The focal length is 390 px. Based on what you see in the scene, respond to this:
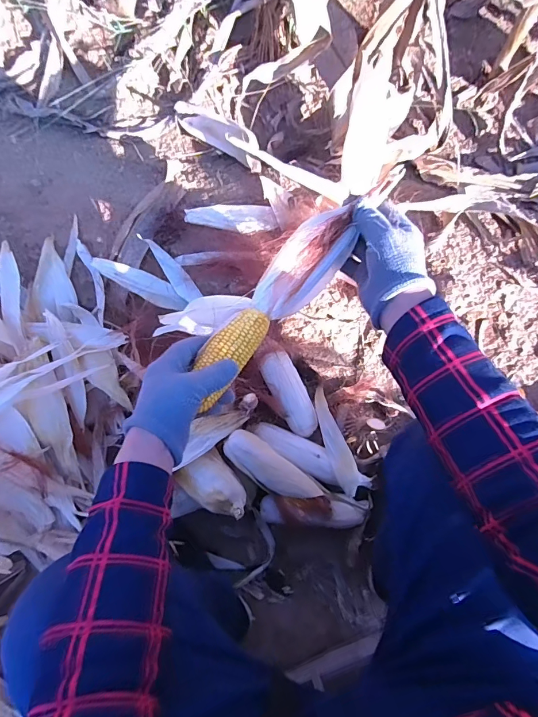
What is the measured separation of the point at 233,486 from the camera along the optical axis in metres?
0.631

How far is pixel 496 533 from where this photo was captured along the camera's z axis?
28.2 centimetres

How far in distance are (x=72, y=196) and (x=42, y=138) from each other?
137mm

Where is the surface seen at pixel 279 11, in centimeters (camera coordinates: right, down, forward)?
(1.9, -64.1, 72.8)

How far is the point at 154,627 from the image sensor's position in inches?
10.40

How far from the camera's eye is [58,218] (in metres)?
0.709

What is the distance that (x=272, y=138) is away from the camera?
30.86 inches

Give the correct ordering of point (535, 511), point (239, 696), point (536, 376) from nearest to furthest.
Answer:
point (535, 511), point (239, 696), point (536, 376)

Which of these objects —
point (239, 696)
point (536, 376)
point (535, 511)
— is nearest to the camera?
point (535, 511)

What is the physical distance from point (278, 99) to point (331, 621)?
97.6 cm

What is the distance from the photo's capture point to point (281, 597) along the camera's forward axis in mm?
678

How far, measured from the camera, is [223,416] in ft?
2.146

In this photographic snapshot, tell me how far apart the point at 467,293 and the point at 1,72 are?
100.5cm

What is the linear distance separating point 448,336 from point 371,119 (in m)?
0.516

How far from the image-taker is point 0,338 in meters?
0.605

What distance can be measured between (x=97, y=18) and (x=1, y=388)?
76.3 centimetres

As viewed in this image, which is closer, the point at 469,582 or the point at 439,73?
the point at 469,582

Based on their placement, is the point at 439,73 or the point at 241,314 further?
the point at 439,73

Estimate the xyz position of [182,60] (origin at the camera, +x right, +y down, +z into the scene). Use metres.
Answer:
(-0.165, -0.570, 0.754)

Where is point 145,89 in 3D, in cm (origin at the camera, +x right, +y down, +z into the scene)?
(-24.7, -53.8, 78.9)

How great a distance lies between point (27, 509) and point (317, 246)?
23.51 inches

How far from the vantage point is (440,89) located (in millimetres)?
716
